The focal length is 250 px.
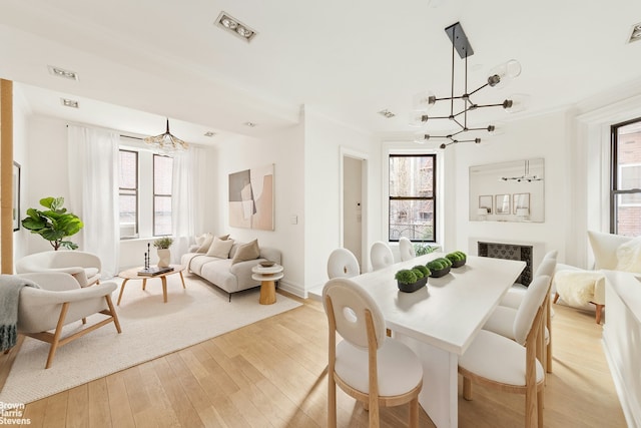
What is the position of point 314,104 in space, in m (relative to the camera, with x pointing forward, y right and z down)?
(3.49, -0.08, -1.55)

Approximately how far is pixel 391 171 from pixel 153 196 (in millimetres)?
5114

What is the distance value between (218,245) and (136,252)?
1918 mm

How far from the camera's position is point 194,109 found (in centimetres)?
304

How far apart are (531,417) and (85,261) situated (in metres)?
4.81

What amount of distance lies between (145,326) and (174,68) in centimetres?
269

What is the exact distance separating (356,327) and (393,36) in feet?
7.41

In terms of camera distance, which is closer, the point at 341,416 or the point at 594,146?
the point at 341,416

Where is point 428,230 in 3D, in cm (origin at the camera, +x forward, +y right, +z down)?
(499, 218, 32)

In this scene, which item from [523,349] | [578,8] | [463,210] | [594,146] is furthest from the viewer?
[463,210]

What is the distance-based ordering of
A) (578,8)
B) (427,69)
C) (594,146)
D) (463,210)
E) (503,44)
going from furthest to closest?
(463,210) → (594,146) → (427,69) → (503,44) → (578,8)

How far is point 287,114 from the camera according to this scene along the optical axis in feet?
11.3

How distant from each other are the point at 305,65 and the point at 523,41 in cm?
194

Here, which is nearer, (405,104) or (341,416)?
(341,416)

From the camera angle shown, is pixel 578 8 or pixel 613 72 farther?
pixel 613 72

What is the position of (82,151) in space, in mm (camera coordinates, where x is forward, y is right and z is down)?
(4293, -4140, -1081)

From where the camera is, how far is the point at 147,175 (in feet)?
17.2

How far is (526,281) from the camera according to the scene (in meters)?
4.10

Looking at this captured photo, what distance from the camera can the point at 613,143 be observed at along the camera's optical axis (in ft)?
10.7

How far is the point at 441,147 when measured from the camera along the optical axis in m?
2.57

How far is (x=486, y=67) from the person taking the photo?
2531 mm

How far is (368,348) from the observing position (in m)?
1.13

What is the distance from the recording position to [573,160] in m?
3.40
